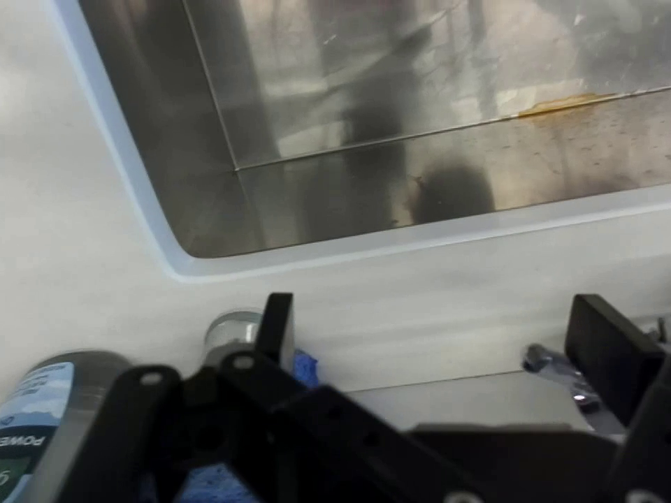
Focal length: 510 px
dist the spot at [515, 184] to the sink at [175, 140] - 196 mm
dist the spot at [330, 79] to the spot at [581, 318] - 276 mm
dist the spot at [119, 468] to the spot at [135, 294] - 195 mm
dist the spot at [475, 61] to the spot at [86, 335] - 309 mm
the sink at [175, 140] distance to camera - 303 mm
the spot at [135, 294] camera range - 265 mm
far object the spot at [119, 468] vs the spot at [581, 318] - The spot at [581, 318]
depth at the spot at [515, 184] - 282 mm
